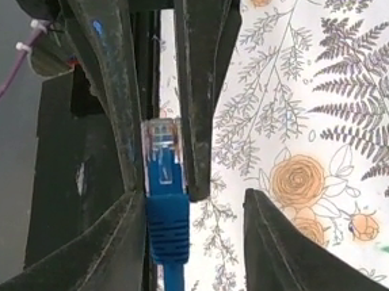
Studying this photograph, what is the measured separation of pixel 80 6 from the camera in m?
0.137

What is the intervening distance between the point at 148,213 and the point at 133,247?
37 millimetres

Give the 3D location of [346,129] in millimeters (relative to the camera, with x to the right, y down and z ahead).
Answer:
(108, -12, 378)

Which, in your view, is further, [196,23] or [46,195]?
[46,195]

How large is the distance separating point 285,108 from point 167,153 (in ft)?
0.888

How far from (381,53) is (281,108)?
0.275ft

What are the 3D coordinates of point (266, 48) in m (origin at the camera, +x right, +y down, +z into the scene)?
(0.059, -0.080, 0.437)

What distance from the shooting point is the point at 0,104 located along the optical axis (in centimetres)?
56.5

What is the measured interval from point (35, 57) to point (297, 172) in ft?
1.068

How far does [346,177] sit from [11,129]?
1.121 ft

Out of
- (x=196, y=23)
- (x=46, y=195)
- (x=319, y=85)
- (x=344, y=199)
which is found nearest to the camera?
(x=196, y=23)

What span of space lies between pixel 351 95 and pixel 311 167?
2.41 inches

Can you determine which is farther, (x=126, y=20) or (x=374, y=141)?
(x=374, y=141)

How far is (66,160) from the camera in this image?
490mm

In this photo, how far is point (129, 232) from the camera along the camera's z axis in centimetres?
11.1

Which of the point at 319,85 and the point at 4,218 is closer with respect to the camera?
the point at 319,85

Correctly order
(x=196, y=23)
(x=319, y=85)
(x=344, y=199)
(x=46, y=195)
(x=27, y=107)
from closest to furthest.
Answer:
(x=196, y=23)
(x=344, y=199)
(x=319, y=85)
(x=46, y=195)
(x=27, y=107)

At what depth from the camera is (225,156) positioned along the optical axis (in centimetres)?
41.5

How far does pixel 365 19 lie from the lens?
40.5cm

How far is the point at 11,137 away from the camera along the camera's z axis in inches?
21.12

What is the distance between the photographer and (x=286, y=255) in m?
0.095

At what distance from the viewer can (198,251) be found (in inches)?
15.49

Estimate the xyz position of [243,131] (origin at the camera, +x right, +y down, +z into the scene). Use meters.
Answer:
(0.038, -0.011, 0.416)
